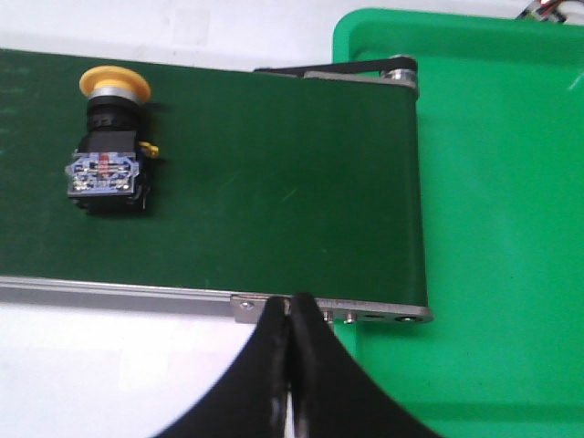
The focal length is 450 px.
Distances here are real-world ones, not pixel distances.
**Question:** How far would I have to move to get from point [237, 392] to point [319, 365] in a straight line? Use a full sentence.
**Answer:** The actual distance between point [237, 392] and point [319, 365] is close to 0.016m.

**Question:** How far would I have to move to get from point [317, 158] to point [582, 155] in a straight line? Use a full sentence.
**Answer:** The actual distance between point [317, 158] and point [582, 155] is close to 0.253m.

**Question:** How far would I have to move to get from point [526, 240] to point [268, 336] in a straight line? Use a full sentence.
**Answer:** The actual distance between point [526, 240] and point [268, 336] is close to 0.316m.

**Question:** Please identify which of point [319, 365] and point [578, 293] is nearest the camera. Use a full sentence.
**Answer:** Of point [319, 365] and point [578, 293], nearest the camera position is point [319, 365].

